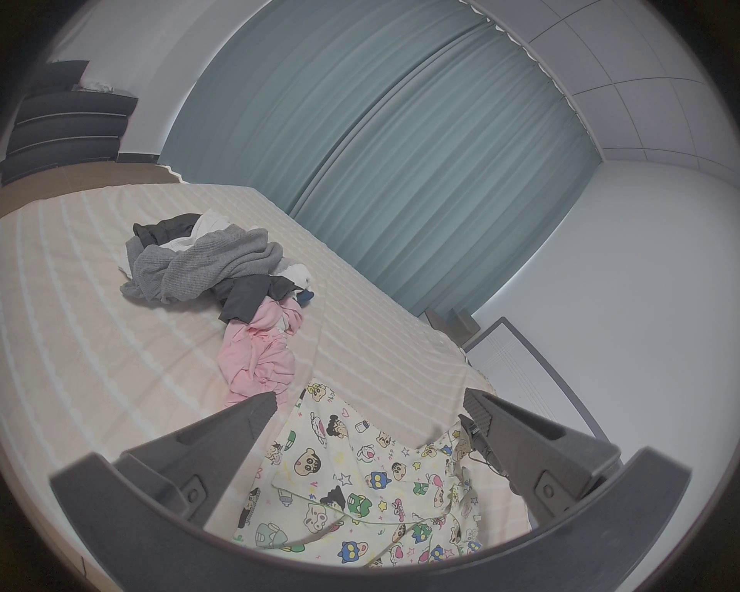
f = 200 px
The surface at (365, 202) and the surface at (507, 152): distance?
1.167 metres
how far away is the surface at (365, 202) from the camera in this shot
1.323 metres
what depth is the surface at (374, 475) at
0.316 metres
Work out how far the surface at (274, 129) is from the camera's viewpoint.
1.089 metres
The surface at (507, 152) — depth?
1.114 metres
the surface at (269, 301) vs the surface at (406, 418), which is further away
the surface at (406, 418)
